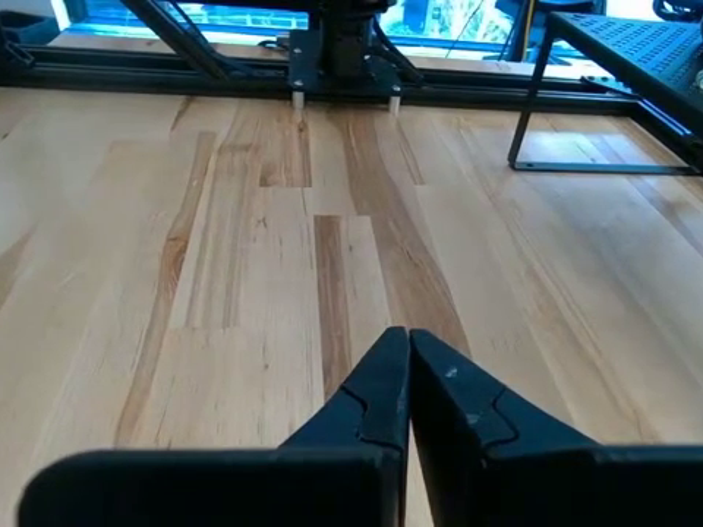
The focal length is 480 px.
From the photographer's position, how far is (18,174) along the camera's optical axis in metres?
0.379

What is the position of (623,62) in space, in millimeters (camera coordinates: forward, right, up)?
(293, 172, 127)

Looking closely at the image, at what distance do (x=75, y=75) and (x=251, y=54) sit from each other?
0.205 metres

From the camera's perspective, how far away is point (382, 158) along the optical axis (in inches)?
17.54

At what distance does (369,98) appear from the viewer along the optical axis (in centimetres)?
53.5

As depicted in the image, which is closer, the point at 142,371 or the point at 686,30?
the point at 142,371

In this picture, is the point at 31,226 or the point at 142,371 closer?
the point at 142,371

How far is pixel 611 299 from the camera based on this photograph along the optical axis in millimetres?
323

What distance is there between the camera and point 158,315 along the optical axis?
0.926 ft

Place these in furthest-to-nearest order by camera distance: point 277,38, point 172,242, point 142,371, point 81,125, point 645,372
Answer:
point 277,38, point 81,125, point 172,242, point 645,372, point 142,371

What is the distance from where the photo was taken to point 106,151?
0.415 metres

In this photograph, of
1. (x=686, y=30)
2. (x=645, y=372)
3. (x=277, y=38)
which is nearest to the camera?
(x=645, y=372)

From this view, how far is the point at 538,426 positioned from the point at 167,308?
262mm

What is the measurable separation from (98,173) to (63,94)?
17.2 centimetres

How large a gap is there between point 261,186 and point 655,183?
0.377 metres

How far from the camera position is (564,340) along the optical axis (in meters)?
0.290

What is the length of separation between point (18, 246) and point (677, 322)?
0.440 meters

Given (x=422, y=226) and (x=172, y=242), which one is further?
(x=422, y=226)

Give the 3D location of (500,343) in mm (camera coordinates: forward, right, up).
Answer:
(286, 90, -48)

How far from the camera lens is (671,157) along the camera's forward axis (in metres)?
0.503

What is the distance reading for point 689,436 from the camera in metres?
0.244

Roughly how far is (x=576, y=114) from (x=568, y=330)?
377mm

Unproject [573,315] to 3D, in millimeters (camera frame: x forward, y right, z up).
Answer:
(308, 146, -34)

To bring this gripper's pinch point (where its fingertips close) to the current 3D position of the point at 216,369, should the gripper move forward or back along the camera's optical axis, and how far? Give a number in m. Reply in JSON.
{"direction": "forward", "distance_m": 0.148}

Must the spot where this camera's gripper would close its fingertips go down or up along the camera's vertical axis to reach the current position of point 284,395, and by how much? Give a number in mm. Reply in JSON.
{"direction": "down", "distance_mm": 50}

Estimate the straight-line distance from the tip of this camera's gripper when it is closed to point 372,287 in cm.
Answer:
20.6

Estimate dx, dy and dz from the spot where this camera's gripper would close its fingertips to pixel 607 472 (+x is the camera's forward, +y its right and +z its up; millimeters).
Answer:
(-74, 5, 3)
